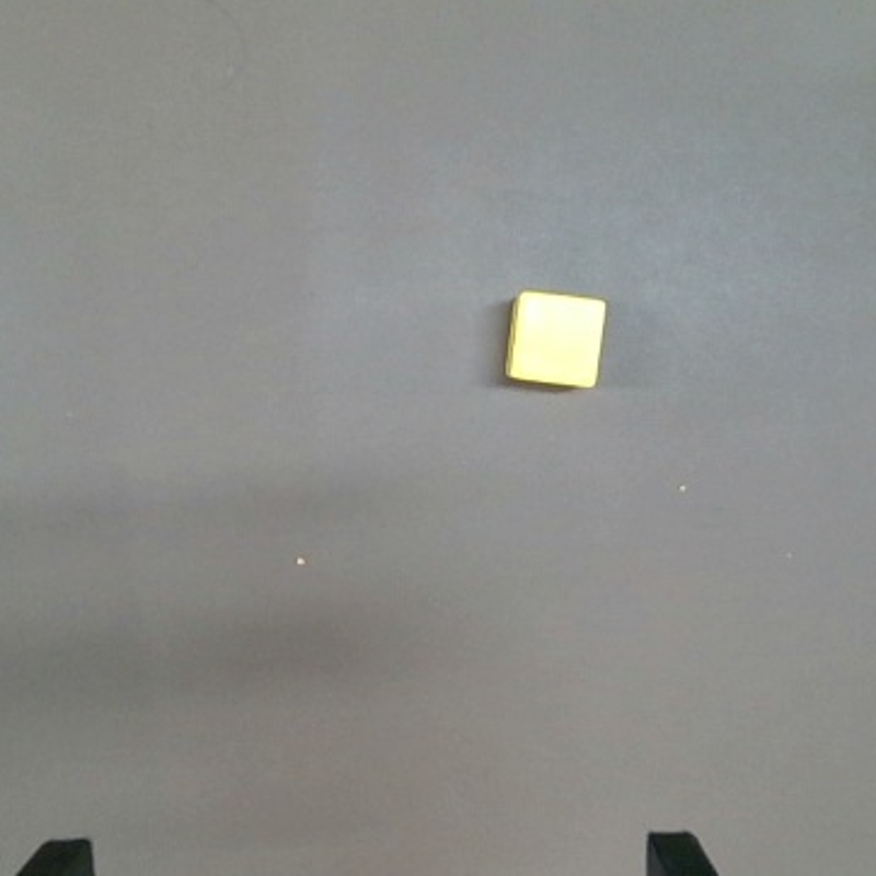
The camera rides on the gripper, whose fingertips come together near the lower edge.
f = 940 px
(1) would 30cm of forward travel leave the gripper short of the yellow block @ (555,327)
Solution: Yes.
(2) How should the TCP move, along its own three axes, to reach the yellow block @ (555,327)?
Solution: You'd move 3in to the right, 5in up and 16in forward.
